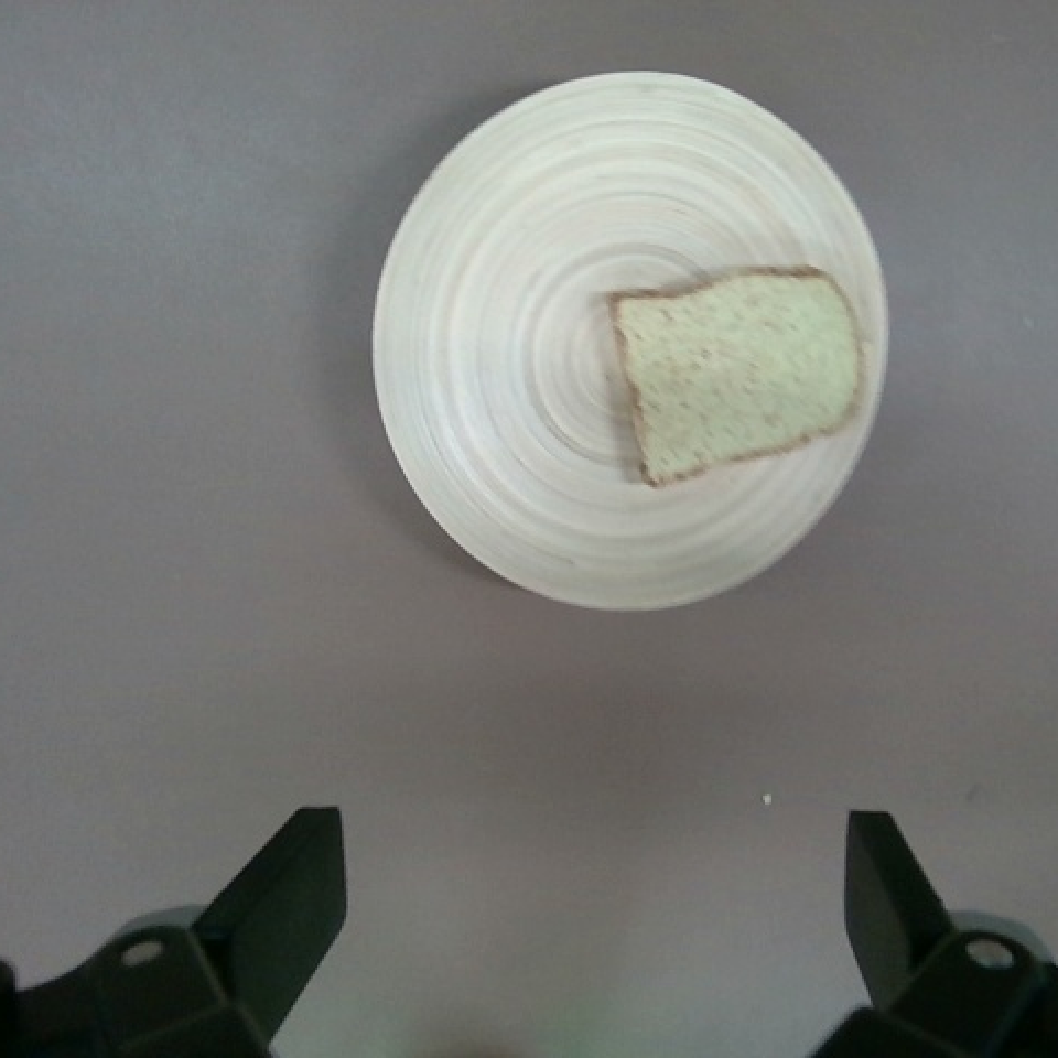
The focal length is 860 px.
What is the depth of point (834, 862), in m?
0.687
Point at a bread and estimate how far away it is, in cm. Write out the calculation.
Pixel: (741, 362)
Endpoints: (632, 389), (861, 344)
Span in the image = sqrt((861 - 632)^2 + (389 - 344)^2) = 233 px
Actual span: about 14.0 cm
Distance = focal length * actual span / span in the image = 860 * 14.0 / 233 = 51.7 cm
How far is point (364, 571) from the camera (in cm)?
52.5
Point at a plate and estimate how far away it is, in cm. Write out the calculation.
Pixel: (613, 181)
Endpoints: (443, 527), (817, 153)
Span in the image = sqrt((817 - 443)^2 + (527 - 153)^2) = 529 px
Actual span: about 30.3 cm
Distance = focal length * actual span / span in the image = 860 * 30.3 / 529 = 49.3 cm
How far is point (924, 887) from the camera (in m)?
0.123
